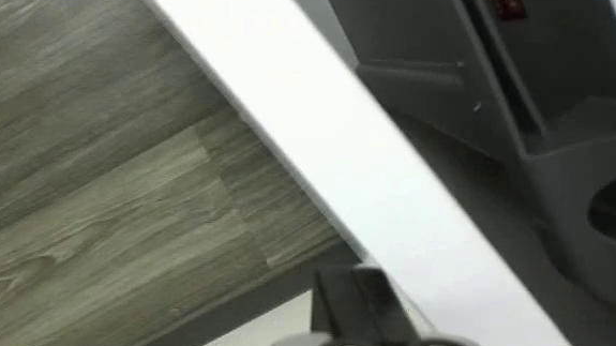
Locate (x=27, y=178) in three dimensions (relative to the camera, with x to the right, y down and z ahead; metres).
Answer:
(-0.349, 0.006, 0.946)

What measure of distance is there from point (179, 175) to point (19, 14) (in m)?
0.271

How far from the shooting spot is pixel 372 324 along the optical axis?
0.141 m

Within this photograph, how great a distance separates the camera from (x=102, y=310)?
986 millimetres

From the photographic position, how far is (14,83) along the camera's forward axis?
3.043 ft

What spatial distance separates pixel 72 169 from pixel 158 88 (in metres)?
0.147

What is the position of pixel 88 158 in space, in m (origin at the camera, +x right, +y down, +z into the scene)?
(-0.274, -0.019, 0.958)

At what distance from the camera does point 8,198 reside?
0.944 meters

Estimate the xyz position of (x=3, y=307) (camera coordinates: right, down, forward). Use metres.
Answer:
(-0.390, 0.172, 0.959)

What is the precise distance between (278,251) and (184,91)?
0.781ft

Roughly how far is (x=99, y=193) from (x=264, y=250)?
225 millimetres

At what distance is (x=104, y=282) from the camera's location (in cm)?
98.2

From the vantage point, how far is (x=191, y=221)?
0.994m

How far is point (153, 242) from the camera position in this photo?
98.8 centimetres

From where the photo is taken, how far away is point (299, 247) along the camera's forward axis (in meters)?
1.029

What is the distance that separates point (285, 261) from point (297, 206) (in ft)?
0.245

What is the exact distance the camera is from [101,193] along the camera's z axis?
3.169ft
